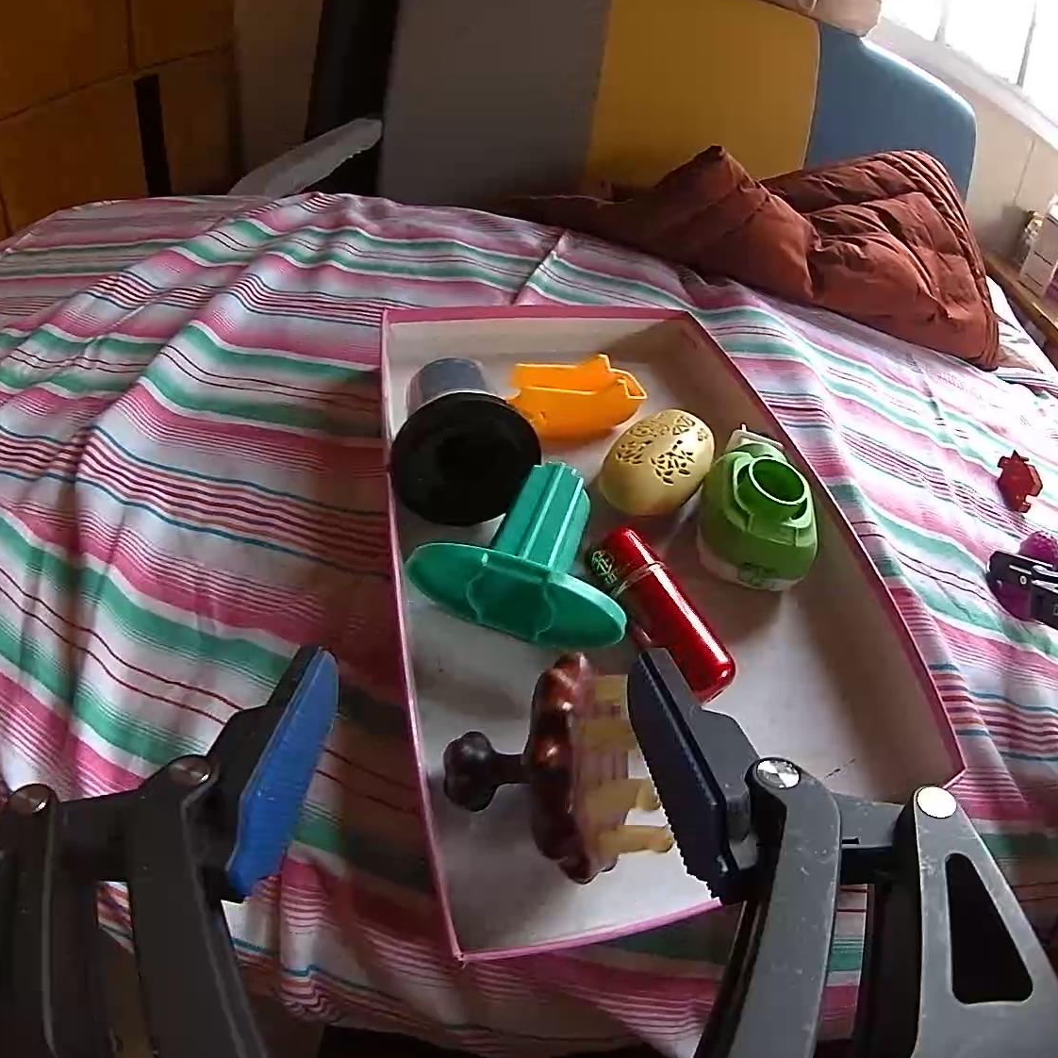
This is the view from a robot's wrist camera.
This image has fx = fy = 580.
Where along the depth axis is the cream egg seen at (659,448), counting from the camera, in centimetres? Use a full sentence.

From the viewpoint of this photo, the cream egg seen at (659,448) is 24.1 cm away.

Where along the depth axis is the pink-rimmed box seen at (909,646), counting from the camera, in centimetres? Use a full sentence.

From the viewpoint of this photo, the pink-rimmed box seen at (909,646) is 17.8 cm away.

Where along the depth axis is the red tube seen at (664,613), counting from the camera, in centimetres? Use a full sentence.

From the viewpoint of this photo, the red tube seen at (664,613) is 19.2 cm away.

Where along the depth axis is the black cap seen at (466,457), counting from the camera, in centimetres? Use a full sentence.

From the viewpoint of this photo, the black cap seen at (466,457) is 22.5 cm away.

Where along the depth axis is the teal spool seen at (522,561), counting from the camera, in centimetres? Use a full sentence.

From the viewpoint of this photo, the teal spool seen at (522,561) is 18.4 cm away.

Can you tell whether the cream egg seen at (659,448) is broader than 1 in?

Yep.

